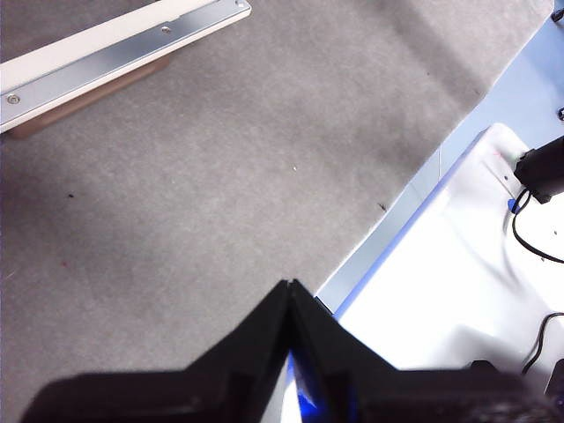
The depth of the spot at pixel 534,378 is 42.0 centimeters.
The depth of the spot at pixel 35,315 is 25.9 centimeters.
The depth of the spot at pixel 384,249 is 39.2 centimeters.
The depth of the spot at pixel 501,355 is 41.0 centimeters.
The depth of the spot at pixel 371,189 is 40.4 centimeters.
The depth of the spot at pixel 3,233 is 26.5 centimeters.
